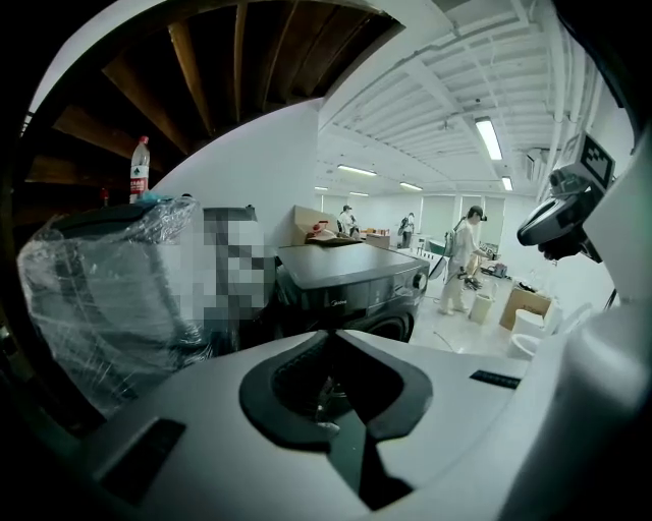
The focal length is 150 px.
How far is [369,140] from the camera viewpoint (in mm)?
2481

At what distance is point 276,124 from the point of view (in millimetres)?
1269

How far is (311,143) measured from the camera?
1.547 meters

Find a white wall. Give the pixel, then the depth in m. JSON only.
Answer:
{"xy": [266, 154], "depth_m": 1.339}

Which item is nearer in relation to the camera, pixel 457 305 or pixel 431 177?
pixel 457 305

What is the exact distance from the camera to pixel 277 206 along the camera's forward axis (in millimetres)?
1572

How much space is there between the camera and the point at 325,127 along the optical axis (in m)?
1.892

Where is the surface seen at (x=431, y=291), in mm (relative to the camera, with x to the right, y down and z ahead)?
(1911, 618, 2513)

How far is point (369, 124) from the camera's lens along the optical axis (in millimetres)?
2011

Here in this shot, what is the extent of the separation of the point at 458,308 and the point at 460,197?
4.921 m

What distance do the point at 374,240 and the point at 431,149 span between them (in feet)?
10.602

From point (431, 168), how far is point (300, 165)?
386.6cm

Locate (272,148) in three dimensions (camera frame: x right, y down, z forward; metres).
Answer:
(-0.576, -1.147, 1.347)

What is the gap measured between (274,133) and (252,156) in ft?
1.133

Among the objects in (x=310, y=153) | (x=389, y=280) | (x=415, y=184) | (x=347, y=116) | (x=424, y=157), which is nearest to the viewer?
(x=389, y=280)

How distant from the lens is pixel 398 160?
10.697 ft

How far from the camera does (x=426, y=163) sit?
3.184m
